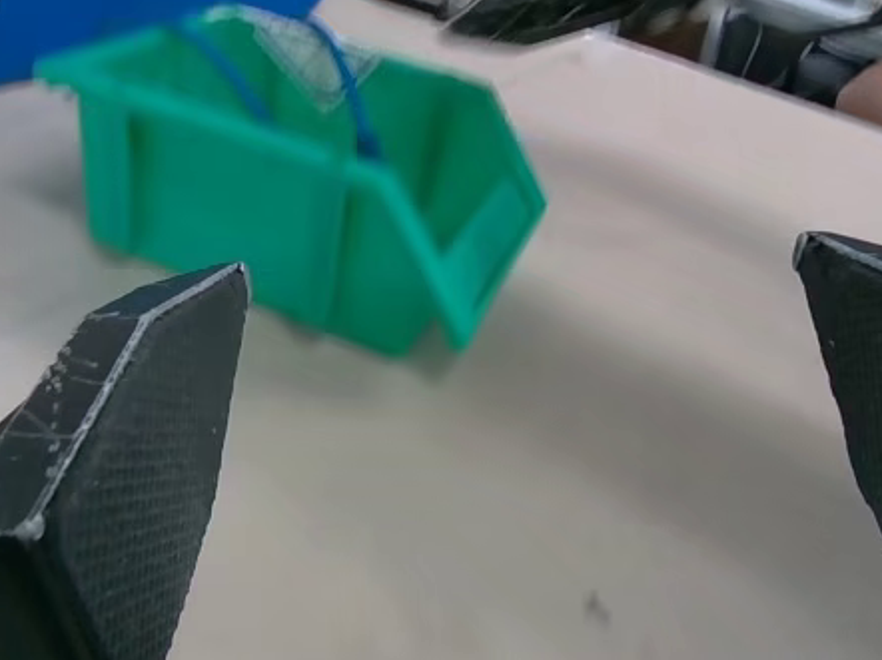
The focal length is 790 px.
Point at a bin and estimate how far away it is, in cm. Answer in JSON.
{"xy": [292, 208], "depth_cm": 25.8}
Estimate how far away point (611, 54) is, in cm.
70.3
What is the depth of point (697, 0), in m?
0.298
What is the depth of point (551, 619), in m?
0.204
